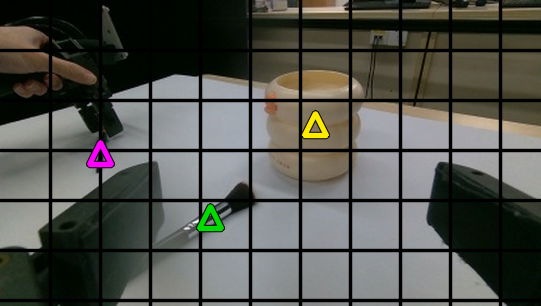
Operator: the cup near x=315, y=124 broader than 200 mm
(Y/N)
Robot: N
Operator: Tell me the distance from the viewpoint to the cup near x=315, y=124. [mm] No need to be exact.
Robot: Roughly 261 mm
